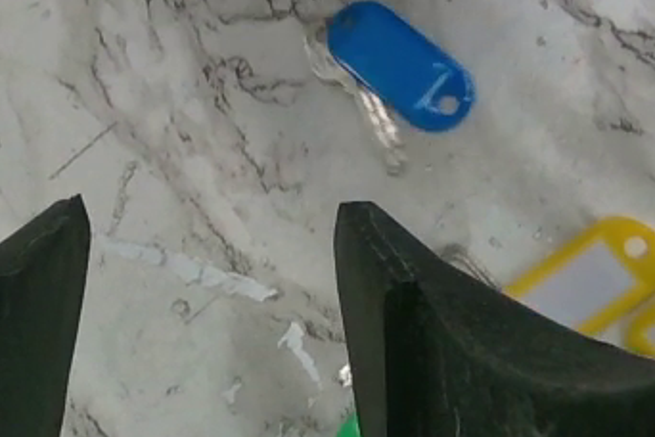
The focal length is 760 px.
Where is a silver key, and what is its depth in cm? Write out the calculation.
Position in the image: (324, 64)
Endpoints: (306, 33), (405, 164)
Span in pixels = sqrt((405 - 306)**2 + (164 - 33)**2) = 164 px
Physical span ~ 5.2 cm
Distance = focal length * physical span / span in pixels = 760 * 5.2 / 164 = 24.1 cm
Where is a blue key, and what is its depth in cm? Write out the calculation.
Position in the image: (376, 45)
Endpoints: (339, 13), (463, 118)
Span in pixels = sqrt((463 - 339)**2 + (118 - 13)**2) = 162 px
Physical span ~ 4.8 cm
Distance = focal length * physical span / span in pixels = 760 * 4.8 / 162 = 22.5 cm
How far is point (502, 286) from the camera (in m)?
0.207
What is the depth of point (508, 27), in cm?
21.7
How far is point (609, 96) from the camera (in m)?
0.205
